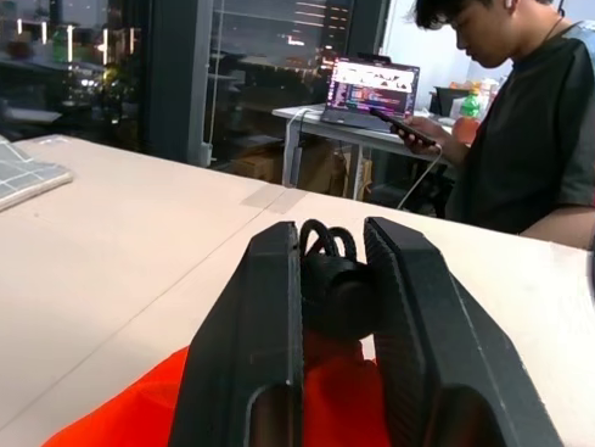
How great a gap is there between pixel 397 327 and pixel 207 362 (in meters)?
0.028

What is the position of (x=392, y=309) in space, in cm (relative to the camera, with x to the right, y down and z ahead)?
(1.5, 1.4, 7.7)

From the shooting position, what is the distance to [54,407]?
0.259 m

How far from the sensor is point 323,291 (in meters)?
0.087

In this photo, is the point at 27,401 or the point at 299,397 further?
the point at 27,401

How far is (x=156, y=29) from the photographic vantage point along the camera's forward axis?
1.275m

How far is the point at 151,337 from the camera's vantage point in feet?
1.074

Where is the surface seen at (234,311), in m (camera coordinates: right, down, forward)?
(-0.009, 0.013, 0.071)

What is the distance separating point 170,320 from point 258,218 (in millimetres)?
231

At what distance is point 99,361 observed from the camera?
0.299 metres

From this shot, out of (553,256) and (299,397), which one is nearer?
(299,397)

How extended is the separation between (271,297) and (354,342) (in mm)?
27

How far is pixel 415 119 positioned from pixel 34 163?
749 millimetres

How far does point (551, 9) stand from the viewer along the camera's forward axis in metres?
0.871

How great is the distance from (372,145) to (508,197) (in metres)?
0.555

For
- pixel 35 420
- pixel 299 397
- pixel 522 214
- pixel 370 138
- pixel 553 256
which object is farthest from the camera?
pixel 370 138

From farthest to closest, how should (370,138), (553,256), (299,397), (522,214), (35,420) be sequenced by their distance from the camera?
(370,138), (522,214), (553,256), (35,420), (299,397)

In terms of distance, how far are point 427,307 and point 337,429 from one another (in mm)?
34

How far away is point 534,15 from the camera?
86.1cm

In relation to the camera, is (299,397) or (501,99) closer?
(299,397)

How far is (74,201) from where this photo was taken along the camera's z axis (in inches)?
20.87

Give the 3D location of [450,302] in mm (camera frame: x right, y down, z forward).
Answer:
(22, 11, 71)

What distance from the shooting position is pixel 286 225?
96 millimetres
